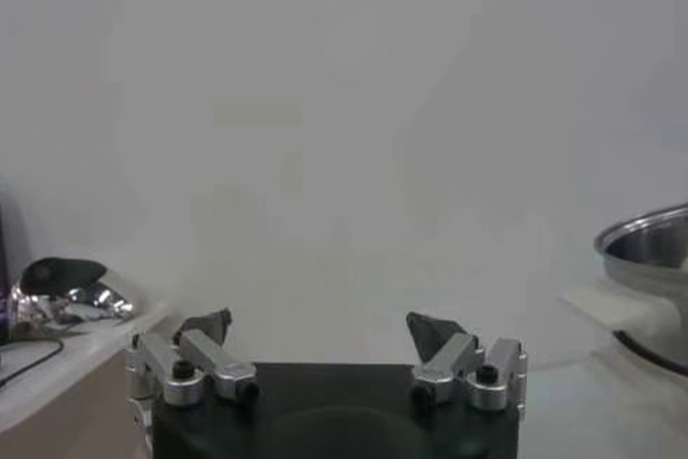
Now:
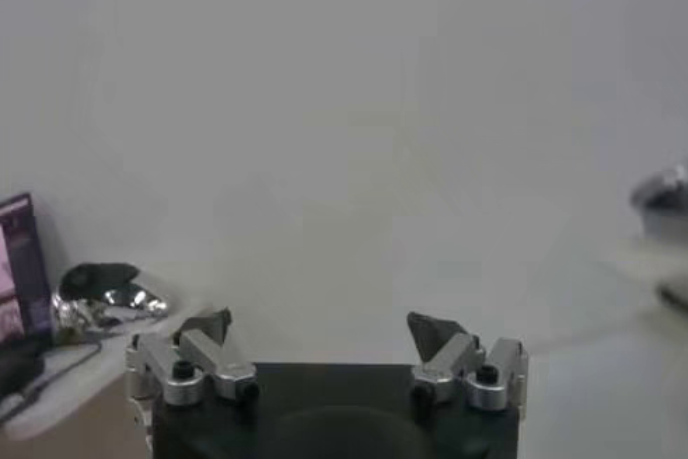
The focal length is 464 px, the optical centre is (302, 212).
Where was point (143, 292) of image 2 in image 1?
[109, 292]
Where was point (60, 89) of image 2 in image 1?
[40, 75]
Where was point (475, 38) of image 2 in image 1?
[460, 73]
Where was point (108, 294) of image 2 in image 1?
[72, 291]
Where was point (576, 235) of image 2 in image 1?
[538, 269]
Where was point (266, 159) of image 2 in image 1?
[247, 168]
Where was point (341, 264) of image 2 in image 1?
[312, 279]
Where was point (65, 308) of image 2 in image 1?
[24, 302]
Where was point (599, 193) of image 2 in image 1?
[561, 231]
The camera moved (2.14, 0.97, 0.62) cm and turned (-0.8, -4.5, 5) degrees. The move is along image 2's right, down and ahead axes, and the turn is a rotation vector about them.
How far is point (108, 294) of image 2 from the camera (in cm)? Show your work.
Match in image 1: (72, 291)
Lens distortion: small
Without the rotation = (72, 291) rotated by (0.8, 4.5, -5) degrees = (123, 299)
Shift in x = 123 − 108 = 15 px
Pixels from centre = 123 − 302 = -179 px
Depth = (focal length × move right − pixels from centre × move ahead) ÷ shift = (464 × 2.14 − (-179) × 0.62) ÷ 15 = (992.96 − (-110.98)) ÷ 15 = 1103.94 ÷ 15 = 73.6 cm
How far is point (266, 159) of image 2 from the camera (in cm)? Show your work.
Match in image 1: (247, 168)
Lens distortion: small
Without the rotation = (247, 168) rotated by (0.8, 4.5, -5) degrees = (280, 165)
Shift in x = 280 − 266 = 14 px
Pixels from centre = 280 − 302 = -22 px
Depth = (focal length × move right − pixels from centre × move ahead) ÷ shift = (464 × 2.14 − (-22) × 0.62) ÷ 14 = (992.96 − (-13.64)) ÷ 14 = 1006.6 ÷ 14 = 71.9 cm
